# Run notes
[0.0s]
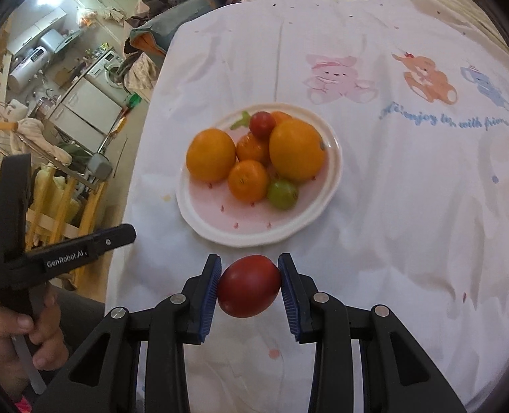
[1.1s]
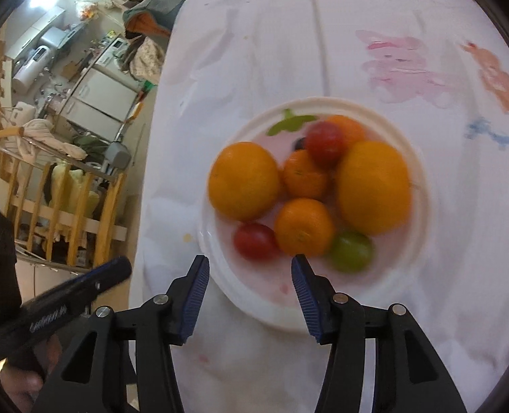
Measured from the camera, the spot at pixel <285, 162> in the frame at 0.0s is 19.1 cm away.
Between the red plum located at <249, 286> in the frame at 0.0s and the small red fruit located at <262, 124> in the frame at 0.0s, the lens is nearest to the red plum.
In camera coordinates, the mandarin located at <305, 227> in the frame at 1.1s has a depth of 13.2 cm.
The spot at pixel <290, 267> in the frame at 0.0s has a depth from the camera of 10.3 cm.
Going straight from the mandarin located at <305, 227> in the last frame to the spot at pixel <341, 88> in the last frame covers 15.3 cm.
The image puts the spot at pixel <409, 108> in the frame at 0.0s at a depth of 18.6 cm.
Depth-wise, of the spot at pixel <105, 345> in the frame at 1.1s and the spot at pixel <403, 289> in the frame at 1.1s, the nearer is the spot at pixel <105, 345> in the frame at 1.1s.
